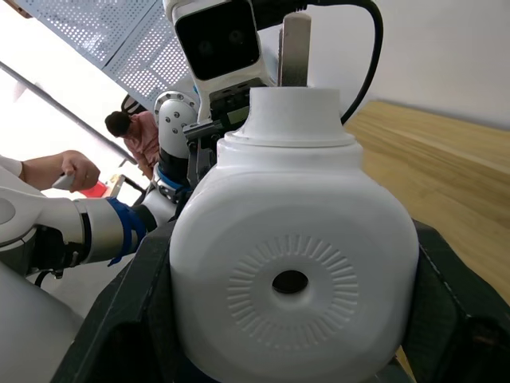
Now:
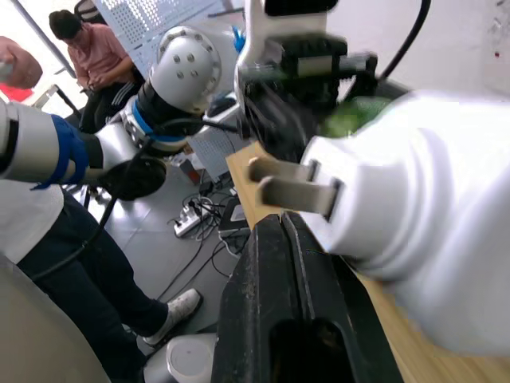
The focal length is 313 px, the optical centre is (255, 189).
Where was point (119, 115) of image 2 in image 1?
[151, 183]
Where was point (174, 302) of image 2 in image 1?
hidden
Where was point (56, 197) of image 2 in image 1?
hidden
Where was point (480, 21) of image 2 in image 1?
out of view
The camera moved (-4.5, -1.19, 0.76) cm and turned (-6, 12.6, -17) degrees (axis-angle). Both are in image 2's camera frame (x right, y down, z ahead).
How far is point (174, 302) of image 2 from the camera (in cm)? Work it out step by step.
Match in image 1: hidden, so can't triangulate
Depth ≈ 111.2 cm
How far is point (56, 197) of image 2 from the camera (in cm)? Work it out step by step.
Match in image 1: hidden, so can't triangulate
Depth ≈ 80.5 cm
